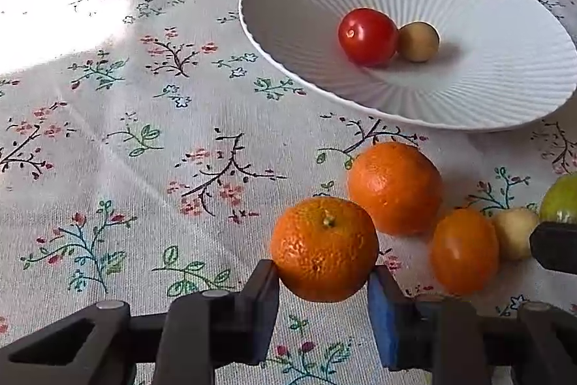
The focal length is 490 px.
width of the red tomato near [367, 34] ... 3.5cm
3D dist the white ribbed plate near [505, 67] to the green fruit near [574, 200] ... 14.1cm
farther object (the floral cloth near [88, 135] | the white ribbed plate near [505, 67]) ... the white ribbed plate
